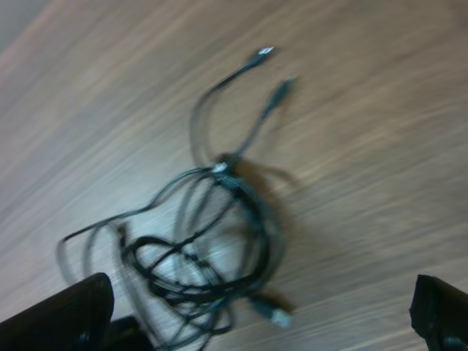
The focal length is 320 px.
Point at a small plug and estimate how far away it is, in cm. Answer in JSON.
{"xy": [266, 306], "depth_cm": 24.8}
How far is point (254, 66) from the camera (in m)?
0.280
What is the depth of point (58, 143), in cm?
37.9
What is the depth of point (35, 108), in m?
0.408
